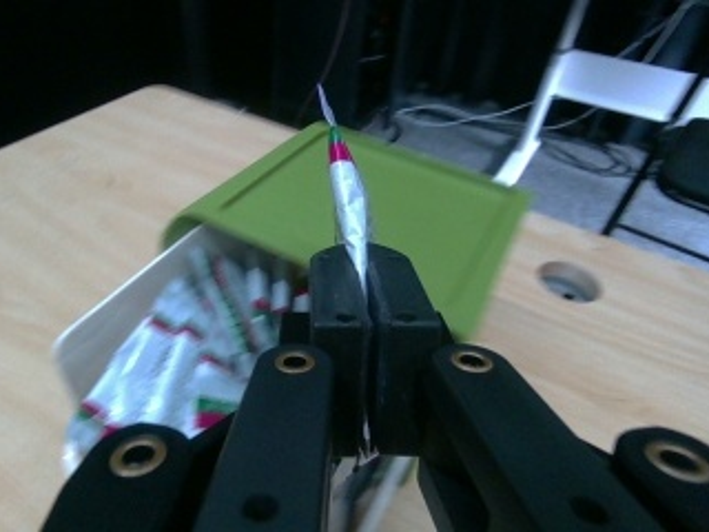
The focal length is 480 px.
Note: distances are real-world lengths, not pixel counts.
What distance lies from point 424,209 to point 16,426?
0.869 feet

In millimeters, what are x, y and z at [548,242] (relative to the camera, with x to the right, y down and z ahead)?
(176, -21, 461)

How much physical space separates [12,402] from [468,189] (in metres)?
0.30

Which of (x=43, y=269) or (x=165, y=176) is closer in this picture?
(x=43, y=269)

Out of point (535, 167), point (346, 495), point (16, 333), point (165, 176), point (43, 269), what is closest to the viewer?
point (346, 495)

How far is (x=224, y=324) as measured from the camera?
0.707 feet

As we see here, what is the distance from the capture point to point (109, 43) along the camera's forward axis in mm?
963

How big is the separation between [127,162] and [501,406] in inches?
20.16

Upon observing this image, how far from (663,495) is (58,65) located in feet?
3.54

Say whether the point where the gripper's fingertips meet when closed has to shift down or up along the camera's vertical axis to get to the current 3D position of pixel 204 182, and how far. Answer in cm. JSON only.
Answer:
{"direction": "up", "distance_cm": 9.1}

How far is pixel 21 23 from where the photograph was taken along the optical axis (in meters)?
0.77

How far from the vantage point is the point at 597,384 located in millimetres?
342

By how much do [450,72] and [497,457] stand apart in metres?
2.19

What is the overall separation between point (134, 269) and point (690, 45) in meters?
1.97

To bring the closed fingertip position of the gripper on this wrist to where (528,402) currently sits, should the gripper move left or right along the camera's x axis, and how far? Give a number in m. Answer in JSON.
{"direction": "right", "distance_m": 0.025}

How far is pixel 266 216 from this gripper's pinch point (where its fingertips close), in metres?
0.13

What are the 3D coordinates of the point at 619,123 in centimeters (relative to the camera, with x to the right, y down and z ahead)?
(97.6, -53.2, 188.4)

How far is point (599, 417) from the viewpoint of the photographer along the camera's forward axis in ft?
1.06

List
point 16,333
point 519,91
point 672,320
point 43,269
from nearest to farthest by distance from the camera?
point 16,333, point 43,269, point 672,320, point 519,91

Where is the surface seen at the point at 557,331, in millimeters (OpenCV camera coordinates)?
(150, 49, 375)

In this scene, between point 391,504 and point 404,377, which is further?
point 391,504

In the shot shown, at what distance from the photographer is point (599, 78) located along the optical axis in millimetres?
1516

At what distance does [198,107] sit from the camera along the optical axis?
0.60m

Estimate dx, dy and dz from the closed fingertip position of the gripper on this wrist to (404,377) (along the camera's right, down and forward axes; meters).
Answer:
(0.010, 0.012, -0.032)

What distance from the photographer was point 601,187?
5.389 feet

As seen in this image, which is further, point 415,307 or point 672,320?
point 672,320

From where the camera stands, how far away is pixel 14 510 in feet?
0.76
